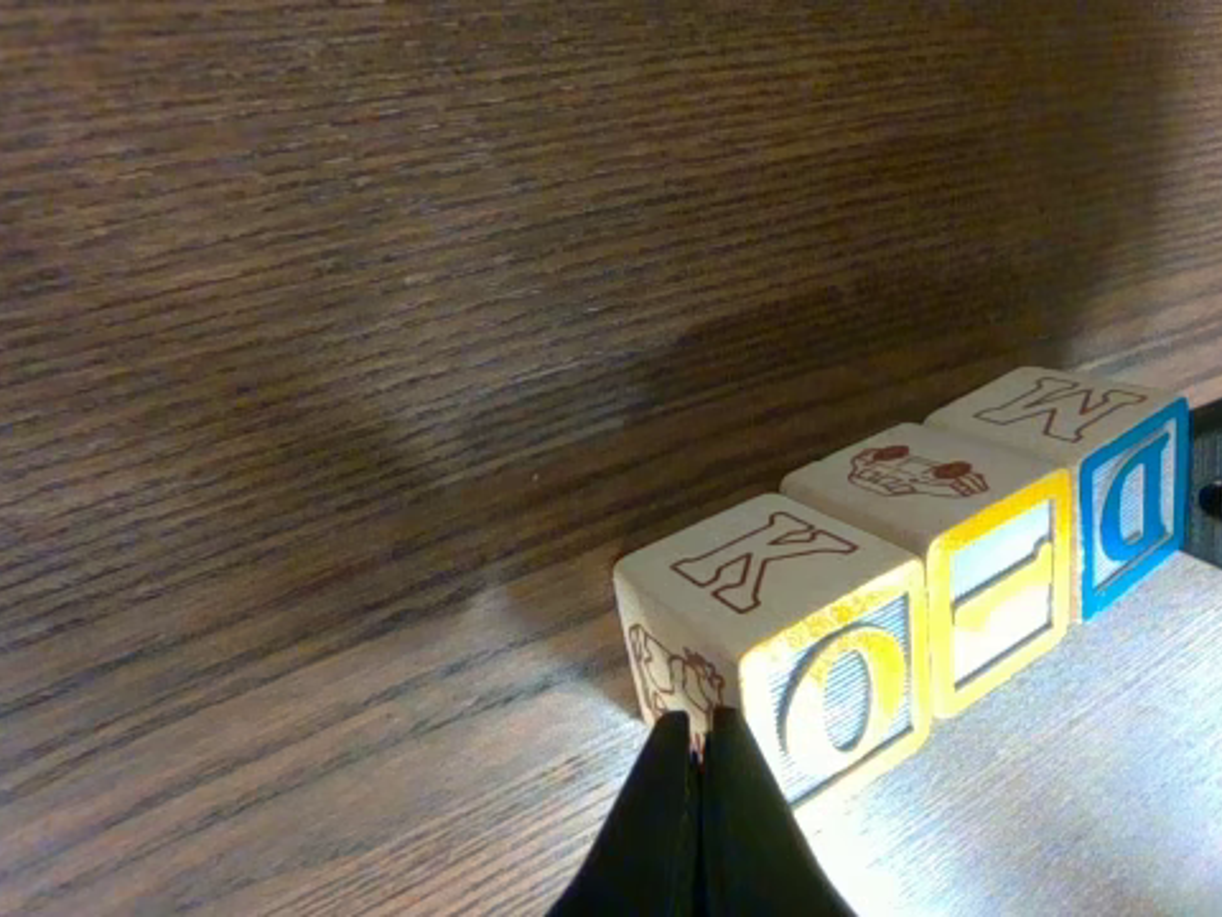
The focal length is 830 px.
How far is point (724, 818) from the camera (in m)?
0.068
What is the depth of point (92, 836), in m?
0.088
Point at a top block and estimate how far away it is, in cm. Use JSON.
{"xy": [1103, 429], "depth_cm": 12.5}
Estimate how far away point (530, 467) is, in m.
0.106
